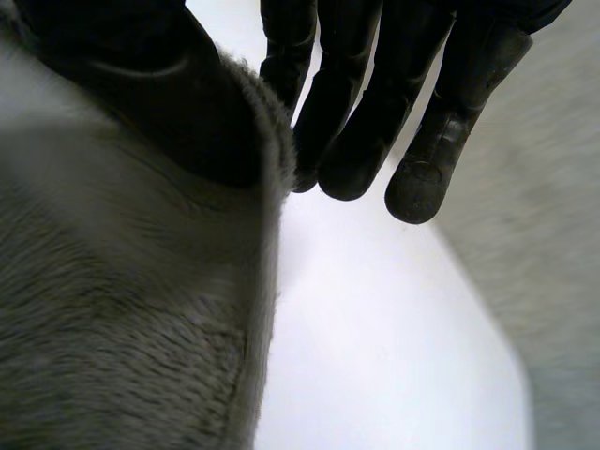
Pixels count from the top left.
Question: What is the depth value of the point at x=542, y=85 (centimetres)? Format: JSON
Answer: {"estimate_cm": 51.5}

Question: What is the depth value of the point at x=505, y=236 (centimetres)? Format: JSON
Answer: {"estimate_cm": 58.4}

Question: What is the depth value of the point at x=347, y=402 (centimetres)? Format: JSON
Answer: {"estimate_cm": 24.9}

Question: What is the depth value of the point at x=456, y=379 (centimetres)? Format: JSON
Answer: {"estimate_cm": 39.4}

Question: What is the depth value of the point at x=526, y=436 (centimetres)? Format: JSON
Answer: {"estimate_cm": 48.3}

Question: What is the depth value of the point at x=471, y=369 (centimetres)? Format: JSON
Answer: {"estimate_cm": 44.0}

